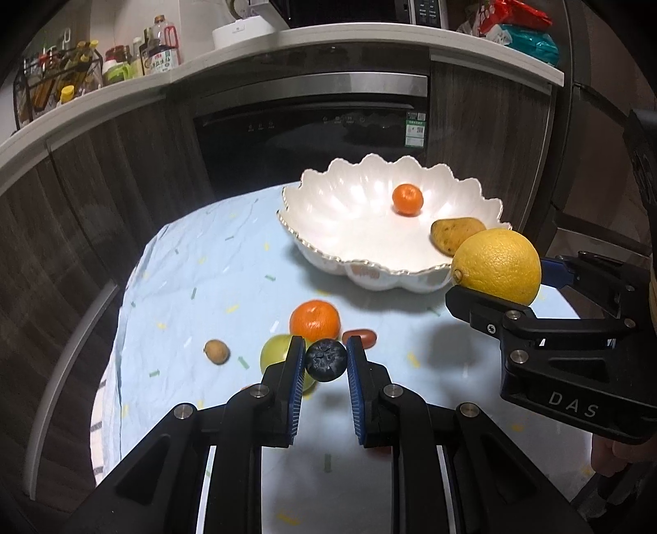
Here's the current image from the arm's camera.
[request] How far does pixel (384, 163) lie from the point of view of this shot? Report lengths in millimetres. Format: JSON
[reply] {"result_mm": 385}
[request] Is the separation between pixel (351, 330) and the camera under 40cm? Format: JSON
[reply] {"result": true}
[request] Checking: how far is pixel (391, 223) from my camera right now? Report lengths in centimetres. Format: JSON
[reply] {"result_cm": 34.4}
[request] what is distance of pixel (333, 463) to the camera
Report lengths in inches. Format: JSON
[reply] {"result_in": 5.8}
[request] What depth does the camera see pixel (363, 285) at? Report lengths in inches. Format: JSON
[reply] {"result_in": 9.1}
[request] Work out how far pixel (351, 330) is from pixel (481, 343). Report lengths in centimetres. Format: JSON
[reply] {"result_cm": 13.2}
